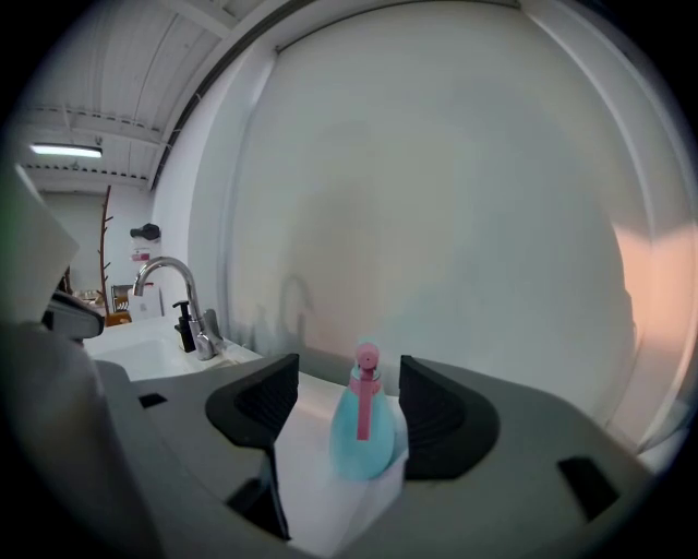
Which is farther out, point [316, 347] or point [373, 310]? Reply in plain English.
=> point [316, 347]
What distance is point [446, 295] from the camera at in inches? Reply in plain English.
=> About 11.8 inches.
What distance separates point [406, 151] from the camera in inches? Reply in plain English.
=> Estimated at 12.5 inches.
Could you work out the distance between point [316, 347] and point [373, 310] in inches? Reply in plain English.
=> Just about 7.7 inches.
Is point [253, 191] out past 40 inches from the camera?
=> Nope
Give me the direct distance from point [253, 191] to point [406, 151]. [inches] Reply in plain English.
=> 21.0 inches or so.
